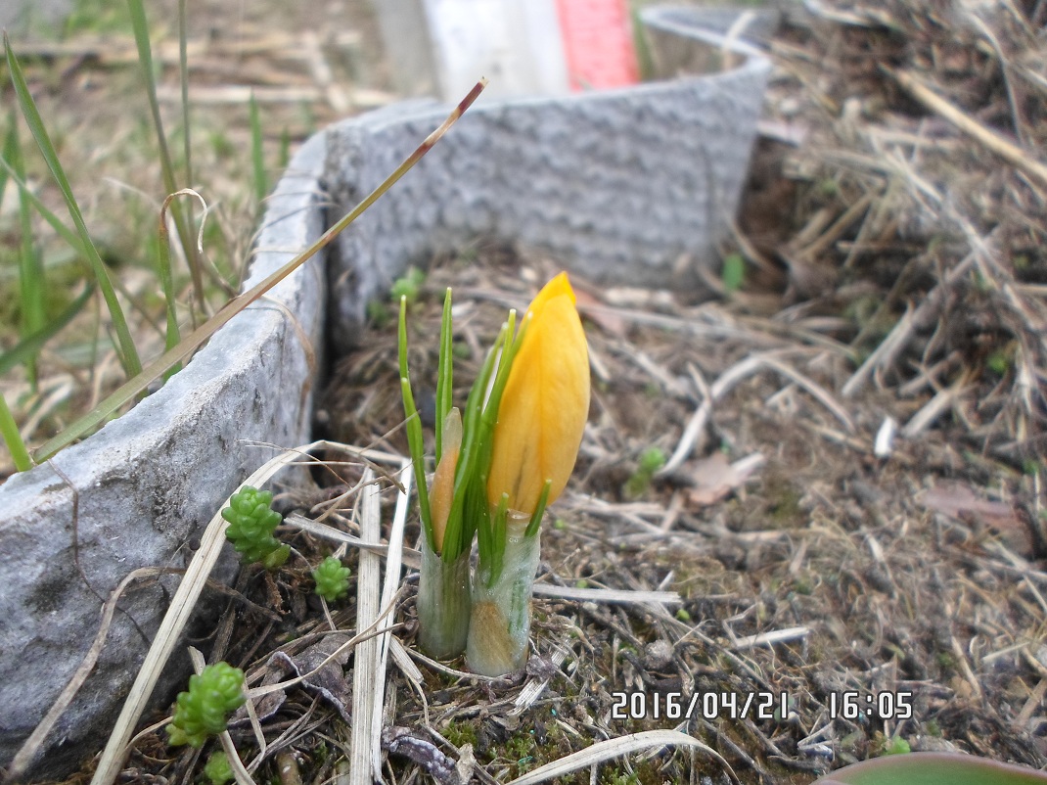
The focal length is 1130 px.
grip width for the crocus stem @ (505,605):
0.4 inches.
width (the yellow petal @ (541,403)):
0.6 inches.
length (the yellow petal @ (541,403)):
1.6 inches.
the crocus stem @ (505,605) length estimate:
1.2 inches.
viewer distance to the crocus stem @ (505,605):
8.3 inches.
